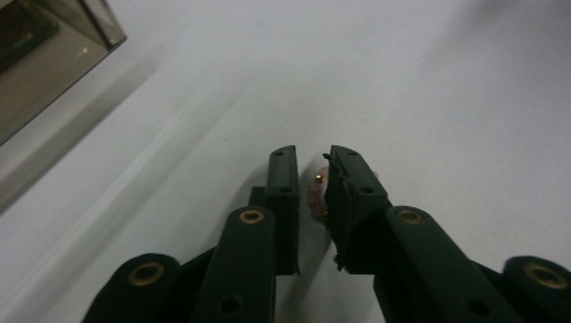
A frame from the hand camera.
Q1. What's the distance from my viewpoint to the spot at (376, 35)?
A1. 5.7 inches

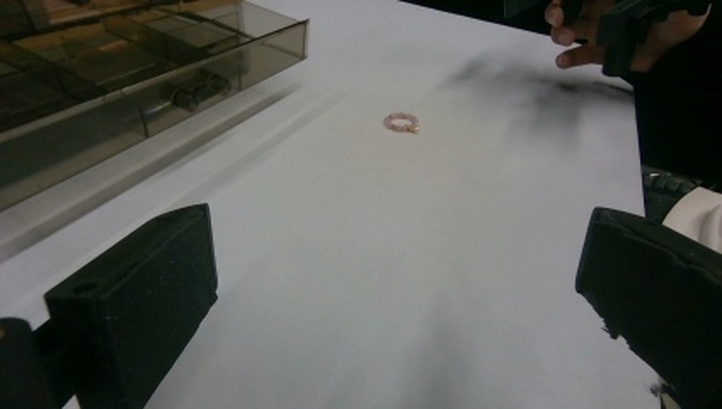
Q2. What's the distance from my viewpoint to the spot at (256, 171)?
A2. 9.4 inches

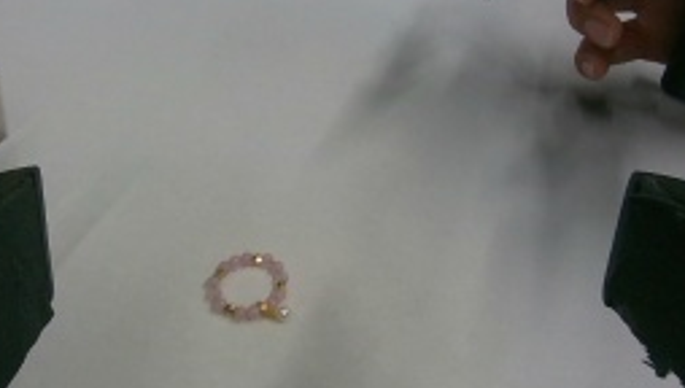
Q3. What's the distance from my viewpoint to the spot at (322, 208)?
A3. 9.1 inches

